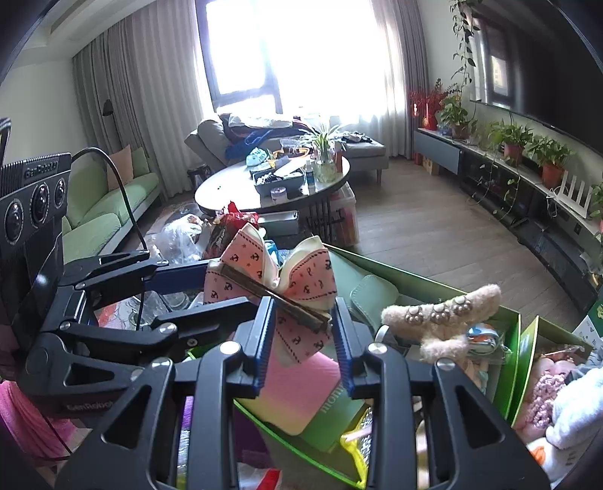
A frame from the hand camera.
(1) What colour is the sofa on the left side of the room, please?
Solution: The sofa on the left is light green.
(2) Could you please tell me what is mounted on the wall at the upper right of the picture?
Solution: A large flat-screen television
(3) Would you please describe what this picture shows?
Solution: Black gripper jaws hold a pink and cream patterned bow above a green box of assorted items, in a bright living room with a cluttered round table, sofas, potted plants and a wall-mounted television.
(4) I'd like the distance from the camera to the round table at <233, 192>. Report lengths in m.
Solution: 0.951
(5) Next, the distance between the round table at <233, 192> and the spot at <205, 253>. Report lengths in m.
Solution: 0.403
